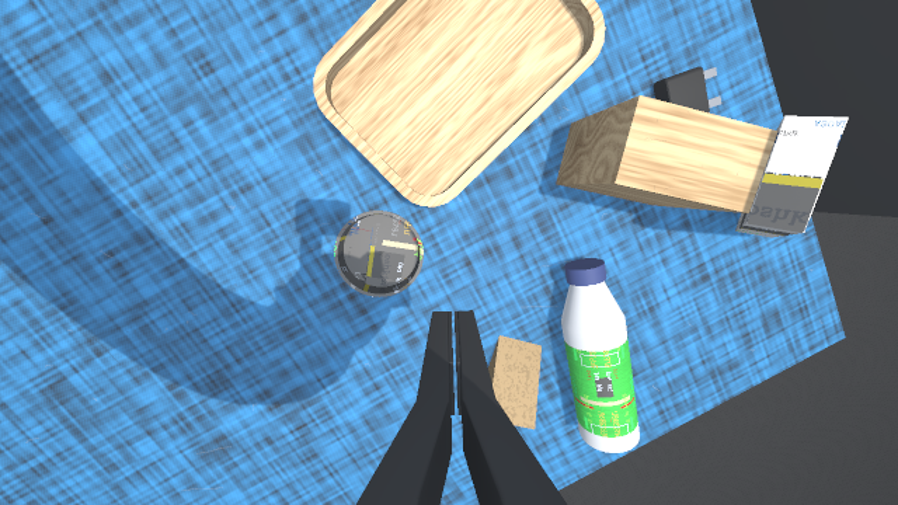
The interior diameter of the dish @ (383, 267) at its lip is 6.3 centimeters.
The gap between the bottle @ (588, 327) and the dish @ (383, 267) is 11.3 centimeters.
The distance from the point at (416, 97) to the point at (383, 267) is 13.2 centimeters.
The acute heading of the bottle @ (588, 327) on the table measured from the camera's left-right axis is 77°.
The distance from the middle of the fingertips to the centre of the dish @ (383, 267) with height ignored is 4.1 centimeters.
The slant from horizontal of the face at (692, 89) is 0°.
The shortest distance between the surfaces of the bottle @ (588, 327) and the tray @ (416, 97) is 10.1 centimeters.
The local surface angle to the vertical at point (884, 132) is 0°.
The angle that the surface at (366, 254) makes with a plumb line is 90°.
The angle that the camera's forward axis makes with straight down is 12°.
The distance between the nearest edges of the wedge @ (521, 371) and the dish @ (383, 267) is 9.4 centimeters.
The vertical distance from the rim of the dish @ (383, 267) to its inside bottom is 1.4 centimeters.
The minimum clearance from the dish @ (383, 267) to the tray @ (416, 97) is 1.4 centimeters.
